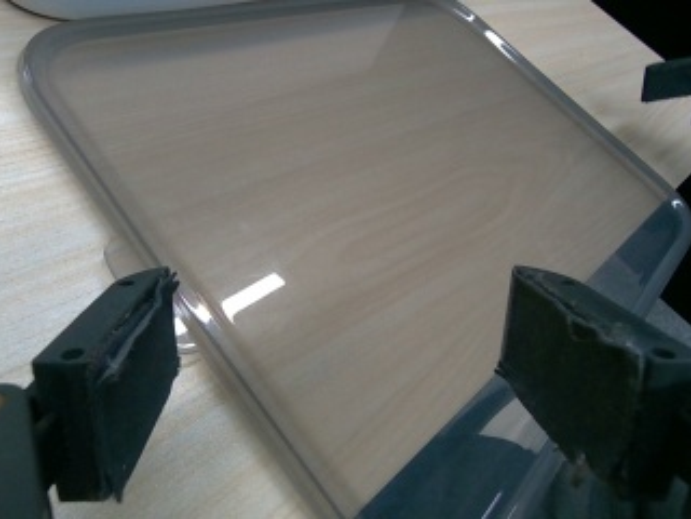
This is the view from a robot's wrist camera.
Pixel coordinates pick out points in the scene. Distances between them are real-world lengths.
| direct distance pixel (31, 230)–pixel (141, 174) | 4.2 cm |
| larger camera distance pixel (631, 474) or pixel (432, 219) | Pixel (432, 219) |
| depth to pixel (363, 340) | 16.5 cm |
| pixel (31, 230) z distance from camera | 13.3 cm |
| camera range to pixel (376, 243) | 19.4 cm |
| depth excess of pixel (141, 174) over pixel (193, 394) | 3.2 cm |
